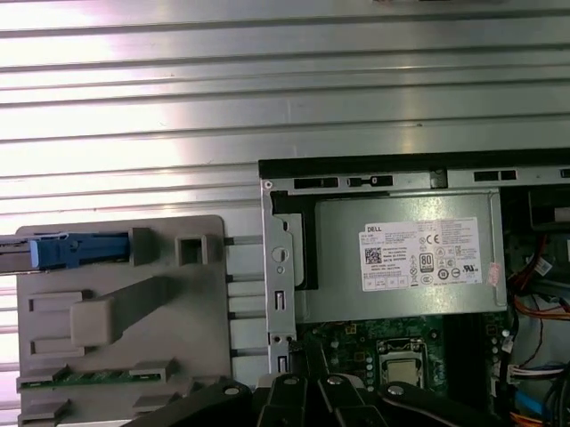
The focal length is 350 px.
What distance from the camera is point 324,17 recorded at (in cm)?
38.9

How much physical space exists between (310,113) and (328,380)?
31.9 cm

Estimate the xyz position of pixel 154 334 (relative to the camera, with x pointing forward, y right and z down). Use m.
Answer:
(0.366, -0.137, 0.122)

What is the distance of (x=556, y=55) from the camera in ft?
1.296

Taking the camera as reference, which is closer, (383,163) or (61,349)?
(383,163)

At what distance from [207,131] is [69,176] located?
0.157 metres

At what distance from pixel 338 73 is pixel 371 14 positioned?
7.7cm

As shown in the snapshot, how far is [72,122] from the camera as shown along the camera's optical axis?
37.9cm

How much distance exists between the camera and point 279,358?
0.667 feet

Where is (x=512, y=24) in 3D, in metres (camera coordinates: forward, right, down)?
(0.395, 0.257, -0.219)

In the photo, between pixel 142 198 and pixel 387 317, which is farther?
pixel 142 198

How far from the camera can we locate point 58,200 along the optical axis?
14.79 inches

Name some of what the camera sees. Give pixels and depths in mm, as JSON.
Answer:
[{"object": "disk", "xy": [76, 250], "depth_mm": 249}]

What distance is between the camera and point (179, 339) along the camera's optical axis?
36.7cm

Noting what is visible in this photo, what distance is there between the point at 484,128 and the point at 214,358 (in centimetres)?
38.7

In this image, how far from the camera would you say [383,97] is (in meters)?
0.388

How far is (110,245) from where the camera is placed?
302mm

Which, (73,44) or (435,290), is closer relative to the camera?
(435,290)
